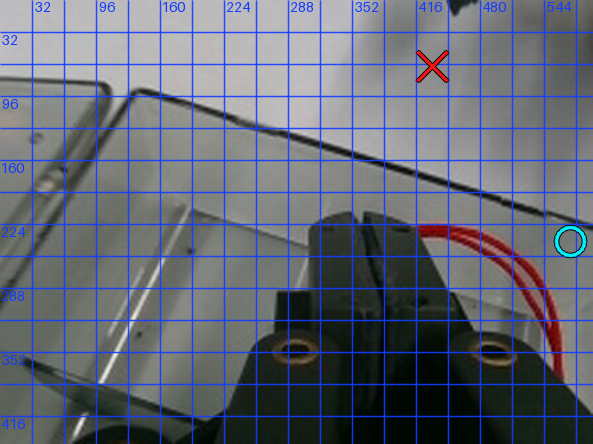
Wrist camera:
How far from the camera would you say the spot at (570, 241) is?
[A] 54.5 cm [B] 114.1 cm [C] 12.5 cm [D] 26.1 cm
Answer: C
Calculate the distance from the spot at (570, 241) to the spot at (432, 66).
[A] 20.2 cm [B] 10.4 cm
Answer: B
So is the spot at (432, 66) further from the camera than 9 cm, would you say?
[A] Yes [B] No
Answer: A
